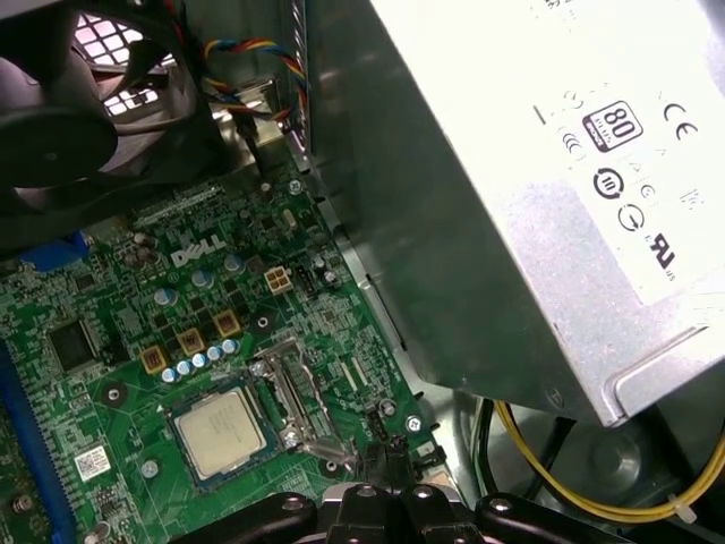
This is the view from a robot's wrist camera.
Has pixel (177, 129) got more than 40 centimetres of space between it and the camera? no
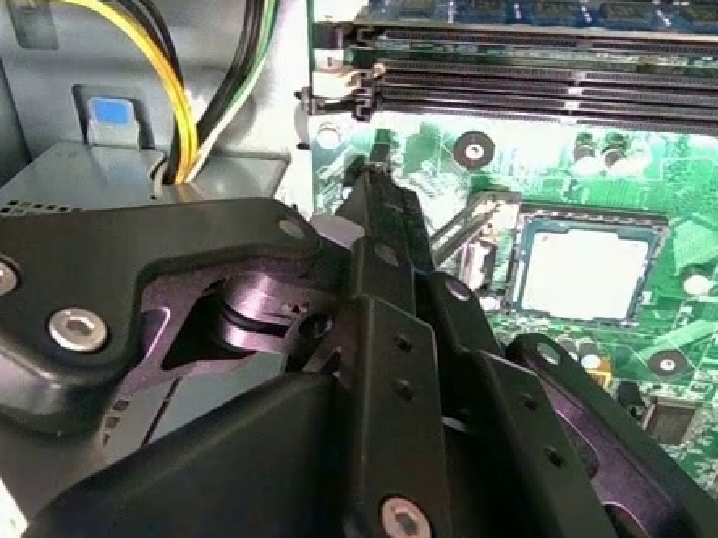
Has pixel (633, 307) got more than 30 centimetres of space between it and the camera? no
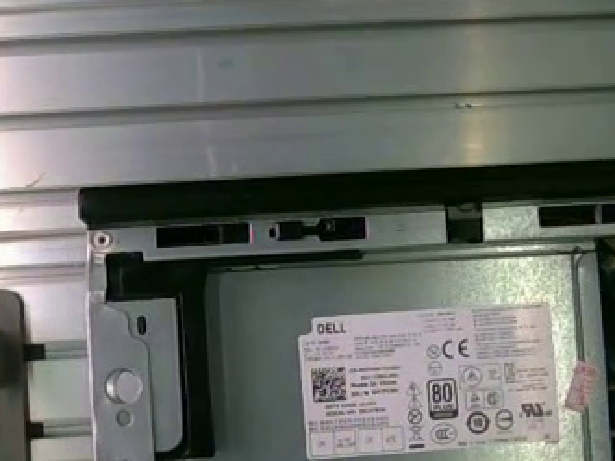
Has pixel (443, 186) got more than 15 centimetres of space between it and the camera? yes
